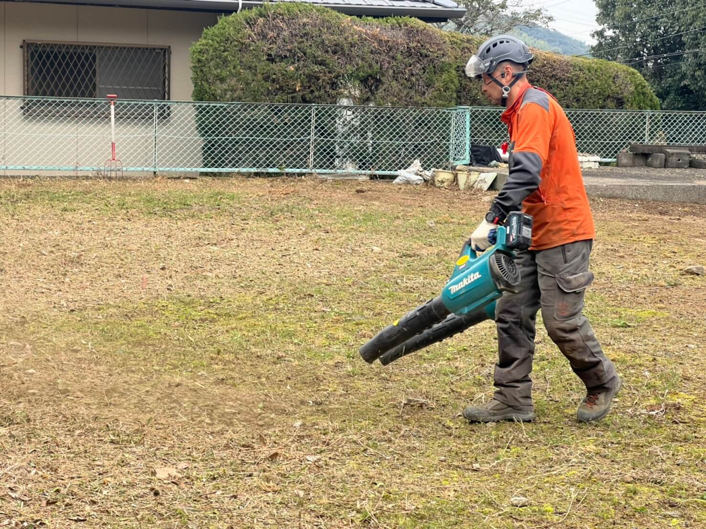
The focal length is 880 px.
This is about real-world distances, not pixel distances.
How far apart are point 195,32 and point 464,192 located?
5765 mm

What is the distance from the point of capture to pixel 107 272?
7.78m

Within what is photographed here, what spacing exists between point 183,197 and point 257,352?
6.09 m

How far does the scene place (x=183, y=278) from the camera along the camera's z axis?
7.67 meters

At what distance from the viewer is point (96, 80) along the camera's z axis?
1511 centimetres

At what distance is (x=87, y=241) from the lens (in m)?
8.87

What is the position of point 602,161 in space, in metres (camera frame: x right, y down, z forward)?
(4.62, -1.92, 16.23)

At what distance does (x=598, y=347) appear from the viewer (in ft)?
14.1

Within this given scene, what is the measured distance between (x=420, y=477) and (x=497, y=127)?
479 inches

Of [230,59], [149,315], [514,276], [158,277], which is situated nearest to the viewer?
[514,276]

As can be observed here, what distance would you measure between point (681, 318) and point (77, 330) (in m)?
4.40

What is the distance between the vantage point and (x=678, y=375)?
519 cm

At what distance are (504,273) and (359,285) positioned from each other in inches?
142

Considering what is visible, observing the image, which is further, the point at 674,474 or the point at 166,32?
the point at 166,32

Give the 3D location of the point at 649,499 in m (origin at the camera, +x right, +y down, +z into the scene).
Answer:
(1.19, 0.95, 3.52)

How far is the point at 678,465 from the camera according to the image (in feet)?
12.7

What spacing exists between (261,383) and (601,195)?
906 centimetres

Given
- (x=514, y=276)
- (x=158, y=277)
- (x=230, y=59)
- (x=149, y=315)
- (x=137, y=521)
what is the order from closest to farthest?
(x=137, y=521) → (x=514, y=276) → (x=149, y=315) → (x=158, y=277) → (x=230, y=59)

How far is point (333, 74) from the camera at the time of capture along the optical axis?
14.1 meters

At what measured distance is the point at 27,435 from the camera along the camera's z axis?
13.2ft

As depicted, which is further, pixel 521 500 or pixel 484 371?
pixel 484 371

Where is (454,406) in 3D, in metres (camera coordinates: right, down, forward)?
(0.55, 0.77, 4.72)

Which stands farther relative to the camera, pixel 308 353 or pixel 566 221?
pixel 308 353
